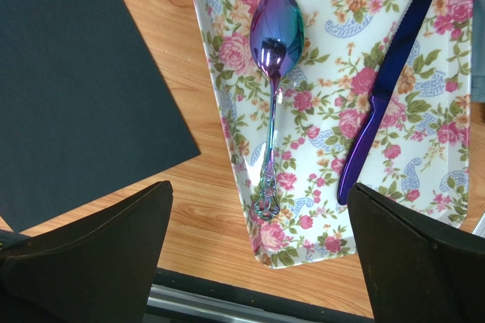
The fingertips would draw level with the iridescent spoon at [271, 112] after a forward move of 10.7 centimetres.
In this image, the knife at [382, 98] sits on the gripper's right.
The TCP must translate sideways to align with the iridescent spoon at [271, 112], by 1.1 centimetres to the right.
